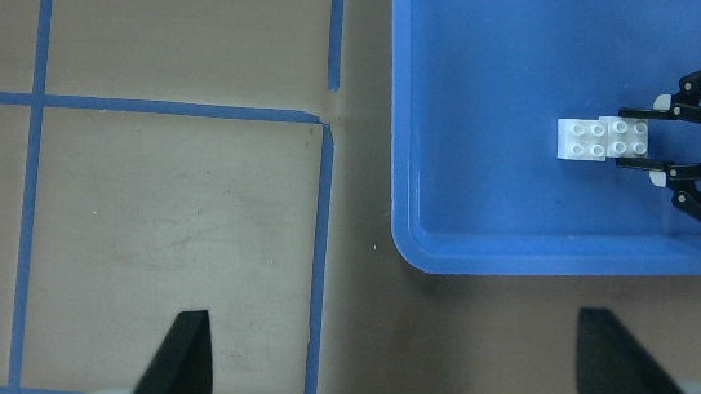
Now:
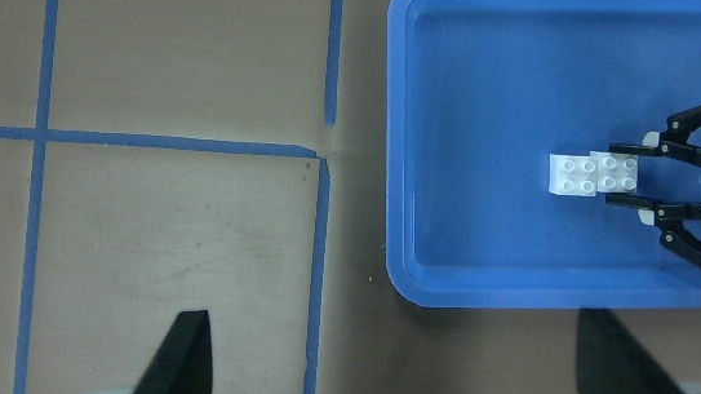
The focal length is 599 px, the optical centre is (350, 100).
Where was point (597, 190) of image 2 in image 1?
[606, 155]
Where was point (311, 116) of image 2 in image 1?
[314, 81]
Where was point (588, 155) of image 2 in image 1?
[597, 119]
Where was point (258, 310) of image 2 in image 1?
[261, 279]
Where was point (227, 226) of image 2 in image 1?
[229, 193]
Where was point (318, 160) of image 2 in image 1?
[321, 126]
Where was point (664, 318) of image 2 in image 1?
[675, 286]
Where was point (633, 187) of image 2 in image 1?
[644, 152]
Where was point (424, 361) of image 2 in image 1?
[430, 330]
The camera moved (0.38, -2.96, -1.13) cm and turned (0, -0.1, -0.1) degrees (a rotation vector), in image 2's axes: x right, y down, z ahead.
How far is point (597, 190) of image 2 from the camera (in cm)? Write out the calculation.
Match in image 1: (606, 155)
Lens distortion: small
Corrected for the turn = (606, 155) rotated by (0, 0.1, 0.1) degrees = (607, 155)
Disparity in y = 155 - 190 = -35 px
Pixels from centre = 155 - 100 = 55 px
Depth = (focal length * move down - pixels from centre * move ahead) / disparity = (599 * (-2.96) - 55 * (-1.13)) / (-35) = (-1773.04 - (-62.15)) / (-35) = -1710.89 / (-35) = 48.9 cm
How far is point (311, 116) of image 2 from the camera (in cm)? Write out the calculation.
Match in image 1: (314, 81)
Lens distortion: small
Corrected for the turn = (314, 81) rotated by (0, 0.1, 0.1) degrees = (315, 81)
Disparity in y = 81 - 116 = -35 px
Pixels from centre = 81 - 100 = -19 px
Depth = (focal length * move down - pixels from centre * move ahead) / disparity = (599 * (-2.96) - (-19) * (-1.13)) / (-35) = (-1773.04 - 21.47) / (-35) = -1794.51 / (-35) = 51.3 cm
